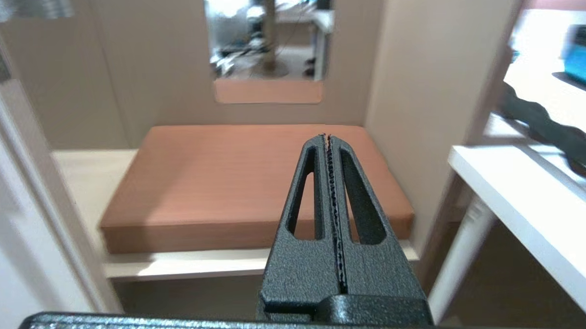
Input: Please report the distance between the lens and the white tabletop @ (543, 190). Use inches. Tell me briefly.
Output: In camera coordinates, the white tabletop @ (543, 190) has a depth of 18.0 in.
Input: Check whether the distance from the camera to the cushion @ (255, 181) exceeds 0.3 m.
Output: yes
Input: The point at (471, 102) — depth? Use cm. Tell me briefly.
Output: From where the picture was taken, the point at (471, 102) is about 51.9 cm away.
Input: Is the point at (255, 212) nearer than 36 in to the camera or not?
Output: yes
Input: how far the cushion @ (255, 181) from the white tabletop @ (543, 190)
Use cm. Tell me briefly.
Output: Measured in 3D, the distance from the cushion @ (255, 181) to the white tabletop @ (543, 190) is 55.9 cm.
